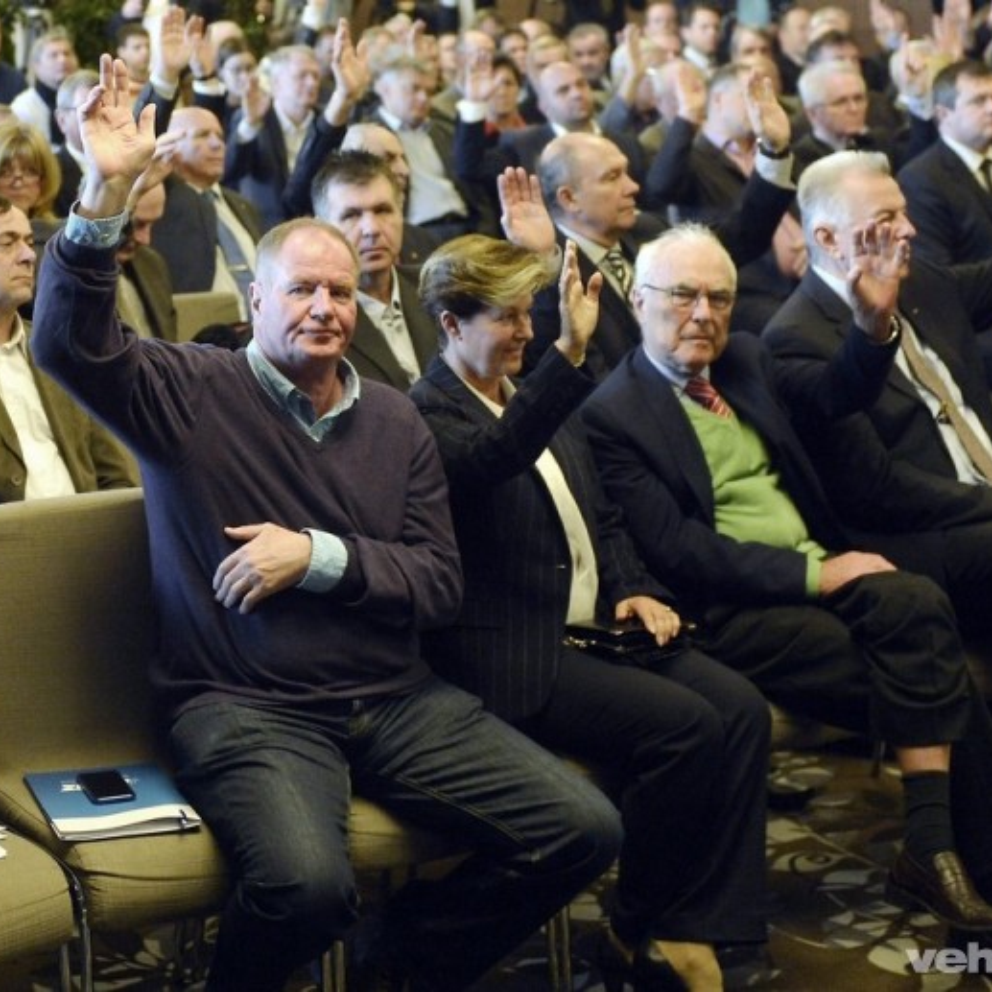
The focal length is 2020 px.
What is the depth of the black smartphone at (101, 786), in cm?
294.1
